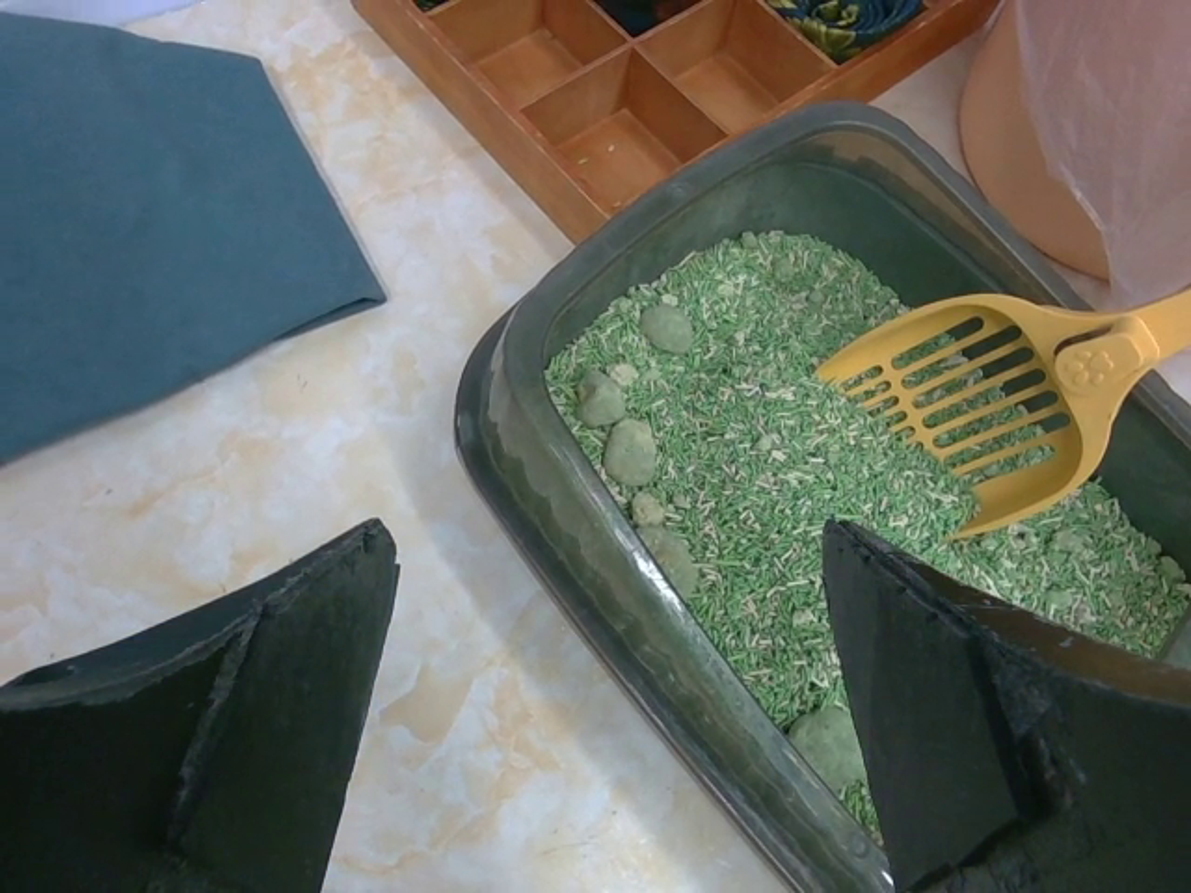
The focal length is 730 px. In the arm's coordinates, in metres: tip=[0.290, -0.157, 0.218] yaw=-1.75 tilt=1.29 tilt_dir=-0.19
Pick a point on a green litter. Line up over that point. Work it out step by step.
Green litter: at (754, 454)
Spot straight below the gripper: (601, 642)
Offset right in the image: about 0.071 m
Offset up in the image: about 0.090 m
Image right, in the arm's axes = (cos(yaw), sin(yaw)) = (cos(-1.75), sin(-1.75)) = (-0.178, -0.984)
Image up, in the arm's axes = (-sin(yaw), cos(yaw)) = (0.984, -0.178)
Move = offset right * image right + offset up * image up = 0.071 * (-0.178, -0.984) + 0.090 * (0.984, -0.178) = (0.076, -0.086) m
Goal = tip + move = (0.290, -0.157) + (0.076, -0.086) = (0.366, -0.243) m
Distance to move = sqrt(0.076^2 + (-0.086)^2) = 0.115 m
Lined up to begin with (within 0.02 m)? 0.115 >= 0.02, so no
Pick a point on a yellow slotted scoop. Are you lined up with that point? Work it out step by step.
Yellow slotted scoop: at (1011, 386)
Spot straight below the gripper: (601, 642)
Offset right in the image: about 0.190 m
Offset up in the image: about 0.119 m
Image right, in the arm's axes = (cos(yaw), sin(yaw)) = (cos(-1.75), sin(-1.75)) = (-0.178, -0.984)
Image up, in the arm's axes = (-sin(yaw), cos(yaw)) = (0.984, -0.178)
Move = offset right * image right + offset up * image up = 0.190 * (-0.178, -0.984) + 0.119 * (0.984, -0.178) = (0.083, -0.208) m
Goal = tip + move = (0.290, -0.157) + (0.083, -0.208) = (0.373, -0.365) m
Distance to move = sqrt(0.083^2 + (-0.208)^2) = 0.224 m
Lined up (within 0.02 m)? 0.224 >= 0.02, so no
